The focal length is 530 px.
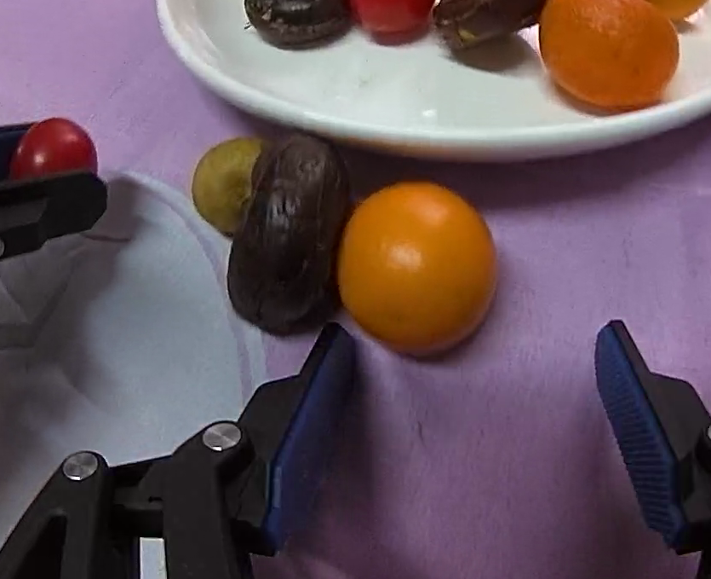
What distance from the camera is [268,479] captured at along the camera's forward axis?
8.0 centimetres

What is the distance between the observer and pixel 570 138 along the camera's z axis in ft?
0.353

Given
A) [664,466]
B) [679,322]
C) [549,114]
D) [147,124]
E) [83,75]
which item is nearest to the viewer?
[664,466]

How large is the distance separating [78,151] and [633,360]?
150mm

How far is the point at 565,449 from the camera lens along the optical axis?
10.9 cm

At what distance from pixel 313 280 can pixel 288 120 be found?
4.0 cm

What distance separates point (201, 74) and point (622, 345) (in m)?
0.130

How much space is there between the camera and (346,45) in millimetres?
173

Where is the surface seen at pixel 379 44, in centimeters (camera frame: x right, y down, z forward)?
(0.6, -8.5, 17.1)

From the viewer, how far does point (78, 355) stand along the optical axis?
145 mm

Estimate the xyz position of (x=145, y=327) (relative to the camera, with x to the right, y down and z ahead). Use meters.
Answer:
(-0.062, 0.013, 0.144)

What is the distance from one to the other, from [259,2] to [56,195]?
97 mm

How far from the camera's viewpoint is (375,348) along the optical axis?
0.129 meters

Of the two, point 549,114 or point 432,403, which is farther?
point 549,114

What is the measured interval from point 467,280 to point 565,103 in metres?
0.080

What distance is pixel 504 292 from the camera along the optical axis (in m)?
0.129

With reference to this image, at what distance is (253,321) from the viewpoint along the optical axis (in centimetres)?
13.4

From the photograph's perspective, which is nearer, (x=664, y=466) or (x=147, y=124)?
(x=664, y=466)

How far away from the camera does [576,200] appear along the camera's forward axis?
0.136 meters

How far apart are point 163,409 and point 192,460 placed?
5.8 centimetres

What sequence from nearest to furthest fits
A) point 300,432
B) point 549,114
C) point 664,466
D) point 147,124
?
point 664,466, point 300,432, point 549,114, point 147,124

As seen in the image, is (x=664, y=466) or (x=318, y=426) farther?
(x=318, y=426)

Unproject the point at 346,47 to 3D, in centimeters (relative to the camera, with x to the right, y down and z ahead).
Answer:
(-0.6, -8.5, 17.3)
